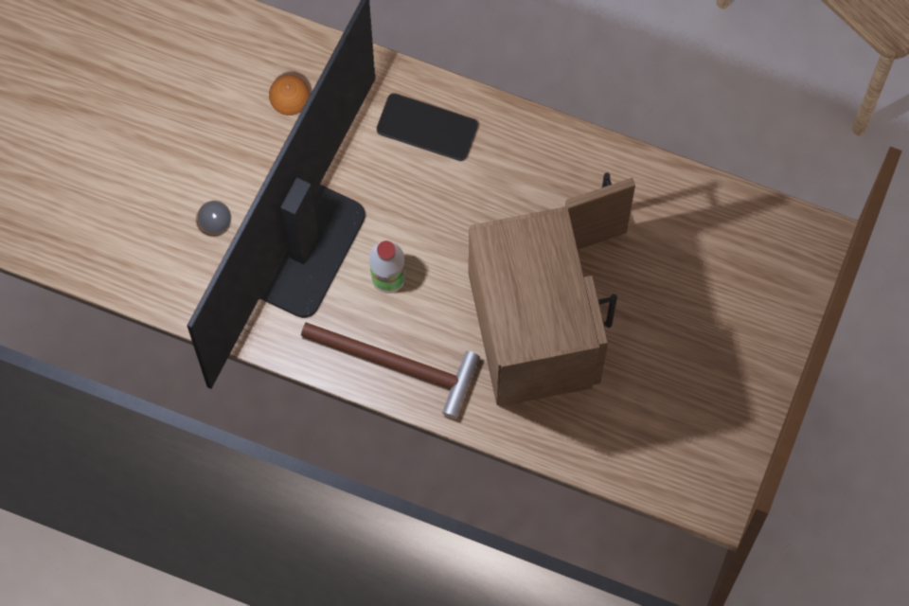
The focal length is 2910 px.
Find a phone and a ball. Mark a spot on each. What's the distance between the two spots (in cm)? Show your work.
Phone: at (427, 127), depth ≈ 486.6 cm
Ball: at (214, 217), depth ≈ 477.3 cm
Gap in the image plane ≈ 38.1 cm
Depth gap = 486.6 − 477.3 = 9.3 cm
Straight-line distance = √(gap in the image plane² + depth gap²) = √(38.1² + 9.3²) = 39.2 cm
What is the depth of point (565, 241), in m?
4.55
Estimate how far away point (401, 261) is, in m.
4.69
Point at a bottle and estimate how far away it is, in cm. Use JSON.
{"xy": [387, 267], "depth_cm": 467.9}
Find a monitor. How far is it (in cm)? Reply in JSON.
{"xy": [285, 215], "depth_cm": 457.0}
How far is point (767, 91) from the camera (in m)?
5.84
